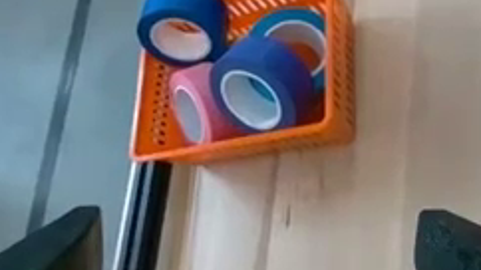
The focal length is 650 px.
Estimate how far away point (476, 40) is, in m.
0.37
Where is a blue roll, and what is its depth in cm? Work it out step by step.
Position in the image: (185, 10)
Endpoints: (138, 25), (225, 25)
Span in pixels = 225 - 138 = 87 px
True span ≈ 5.9 cm
Depth = focal length * true span / span in pixels = 650 * 5.9 / 87 = 44.1 cm
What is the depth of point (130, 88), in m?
1.88
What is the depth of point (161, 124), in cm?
46.1
